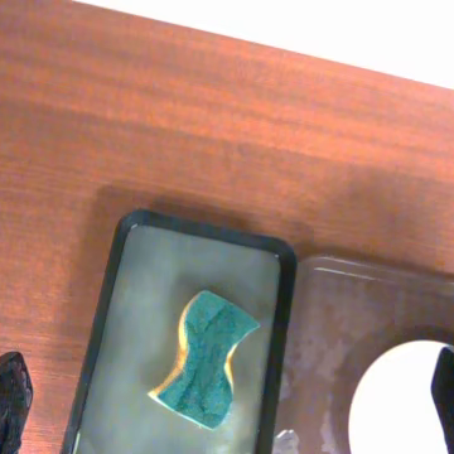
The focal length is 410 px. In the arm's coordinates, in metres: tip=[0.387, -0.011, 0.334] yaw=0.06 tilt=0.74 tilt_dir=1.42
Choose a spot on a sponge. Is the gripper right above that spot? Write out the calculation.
Sponge: pixel (196, 391)
Spot straight below the gripper: (168, 347)
Error right in the picture ≈ 0.026 m
Error up in the picture ≈ -0.040 m
Picture right, in the arm's axes = (cos(yaw), sin(yaw)) = (cos(0.06), sin(0.06)) = (0.998, 0.060)
Picture up, in the arm's axes = (-sin(yaw), cos(yaw)) = (-0.060, 0.998)
Move = error right × picture right + error up × picture up = 0.026 × (0.998, 0.060) + (-0.040) × (-0.060, 0.998) = (0.028, -0.038) m
Target = tip + move = (0.387, -0.011) + (0.028, -0.038) = (0.415, -0.049) m
Length of the move = √(0.028² + (-0.038)²) = 0.047 m
Lined up (within 0.02 m)? 0.047 ≥ 0.02, so no
